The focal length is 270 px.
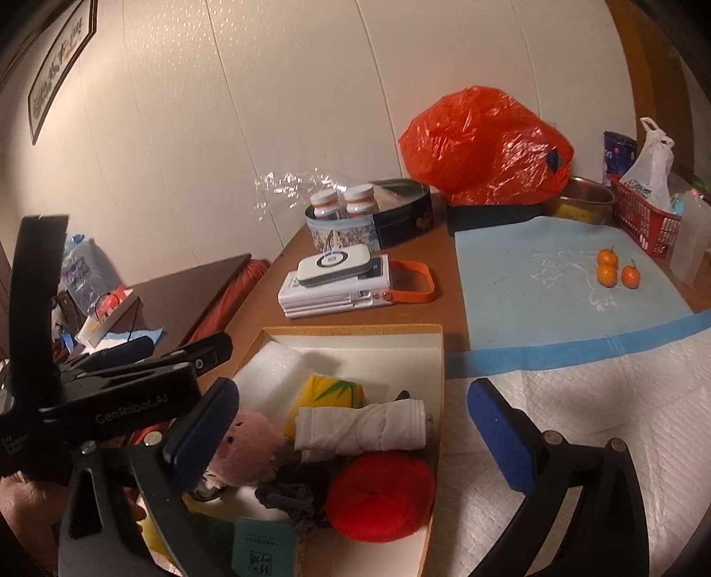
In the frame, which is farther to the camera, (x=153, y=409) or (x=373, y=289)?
(x=373, y=289)

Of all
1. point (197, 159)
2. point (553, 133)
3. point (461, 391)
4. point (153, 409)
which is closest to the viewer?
point (153, 409)

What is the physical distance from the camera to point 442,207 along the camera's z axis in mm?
508

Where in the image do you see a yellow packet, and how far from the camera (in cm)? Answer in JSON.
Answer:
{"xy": [331, 393], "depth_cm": 21.8}

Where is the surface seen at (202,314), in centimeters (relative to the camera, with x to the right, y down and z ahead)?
(-37.2, 3.6, 60.3)

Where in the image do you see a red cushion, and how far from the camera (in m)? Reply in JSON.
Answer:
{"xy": [380, 495], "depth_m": 0.132}

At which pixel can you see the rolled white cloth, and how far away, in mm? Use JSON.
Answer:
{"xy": [360, 428], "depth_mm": 169}

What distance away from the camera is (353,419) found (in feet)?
0.58

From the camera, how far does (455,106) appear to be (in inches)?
14.28

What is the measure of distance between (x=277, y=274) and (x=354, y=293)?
0.695 ft

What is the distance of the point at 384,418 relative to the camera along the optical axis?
0.557ft

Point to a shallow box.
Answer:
(438, 355)

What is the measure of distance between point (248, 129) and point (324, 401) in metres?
0.73

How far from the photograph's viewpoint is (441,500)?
0.15 metres

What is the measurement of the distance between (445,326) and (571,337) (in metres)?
0.15

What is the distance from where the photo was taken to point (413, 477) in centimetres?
13.7

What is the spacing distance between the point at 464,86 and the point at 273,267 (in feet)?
1.99

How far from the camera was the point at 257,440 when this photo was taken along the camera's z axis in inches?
6.64

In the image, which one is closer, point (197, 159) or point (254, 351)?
point (254, 351)

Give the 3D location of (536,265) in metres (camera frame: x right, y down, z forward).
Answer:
(0.267, -0.051, 0.335)

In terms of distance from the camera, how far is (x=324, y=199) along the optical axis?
0.48m
